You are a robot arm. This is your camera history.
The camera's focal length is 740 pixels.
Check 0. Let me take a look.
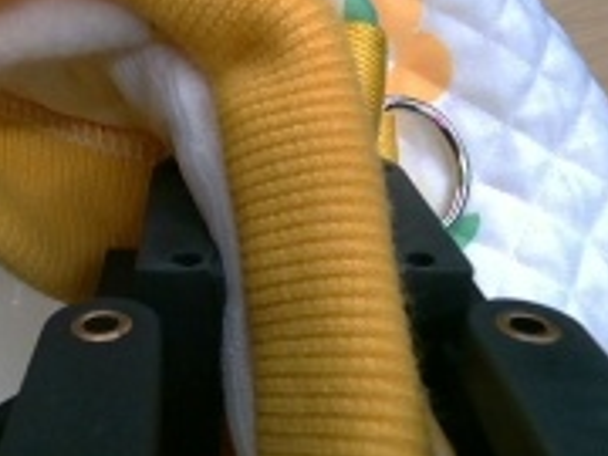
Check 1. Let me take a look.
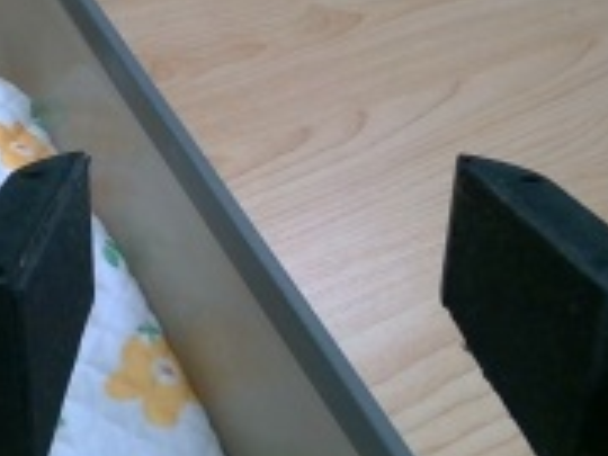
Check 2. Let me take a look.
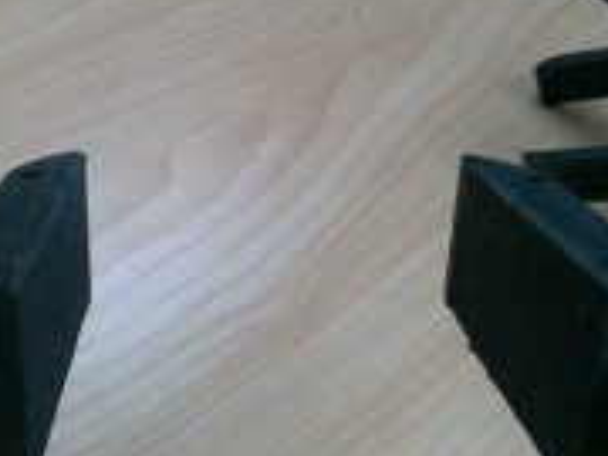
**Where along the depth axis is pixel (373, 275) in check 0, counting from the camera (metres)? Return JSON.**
{"value_m": 0.073}

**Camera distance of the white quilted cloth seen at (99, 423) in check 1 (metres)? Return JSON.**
{"value_m": 0.199}

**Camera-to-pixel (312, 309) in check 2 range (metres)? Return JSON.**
{"value_m": 0.250}

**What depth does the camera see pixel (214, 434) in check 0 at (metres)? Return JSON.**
{"value_m": 0.081}

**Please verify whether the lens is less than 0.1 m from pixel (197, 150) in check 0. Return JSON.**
{"value": true}

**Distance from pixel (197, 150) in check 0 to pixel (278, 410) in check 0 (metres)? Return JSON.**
{"value_m": 0.029}

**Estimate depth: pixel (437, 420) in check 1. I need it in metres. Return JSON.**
{"value_m": 0.270}

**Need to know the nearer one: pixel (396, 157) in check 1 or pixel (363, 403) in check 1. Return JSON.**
{"value": "pixel (363, 403) in check 1"}

